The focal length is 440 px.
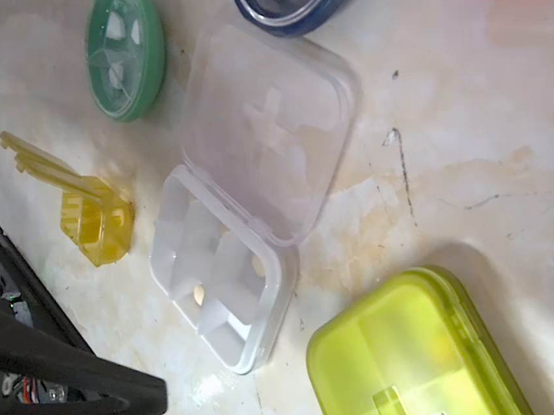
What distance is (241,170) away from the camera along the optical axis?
23.2cm

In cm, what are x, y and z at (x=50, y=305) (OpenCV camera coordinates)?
(-19.9, 8.6, 43.9)

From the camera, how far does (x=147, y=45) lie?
0.263m

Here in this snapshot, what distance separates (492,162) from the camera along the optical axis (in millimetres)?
137

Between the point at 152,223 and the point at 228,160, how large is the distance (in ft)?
0.282

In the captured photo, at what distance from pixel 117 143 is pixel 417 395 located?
0.261 metres

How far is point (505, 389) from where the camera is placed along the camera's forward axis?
121 mm

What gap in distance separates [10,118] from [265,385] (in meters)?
0.386

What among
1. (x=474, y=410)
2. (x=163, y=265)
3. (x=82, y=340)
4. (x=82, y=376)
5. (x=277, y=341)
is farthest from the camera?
(x=82, y=340)

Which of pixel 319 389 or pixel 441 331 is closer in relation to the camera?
pixel 441 331

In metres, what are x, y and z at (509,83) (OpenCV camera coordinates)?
(0.075, -0.038, 0.133)

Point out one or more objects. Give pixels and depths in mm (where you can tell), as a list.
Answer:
- clear white pillbox (229, 260)
- yellow open case (95, 220): 322 mm

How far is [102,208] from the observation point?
30.8 cm

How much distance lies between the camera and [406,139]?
161 mm

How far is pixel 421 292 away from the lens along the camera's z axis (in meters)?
0.137

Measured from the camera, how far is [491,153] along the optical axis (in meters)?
0.137

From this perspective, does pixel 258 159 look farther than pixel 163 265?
No

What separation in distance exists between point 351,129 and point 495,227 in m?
0.071
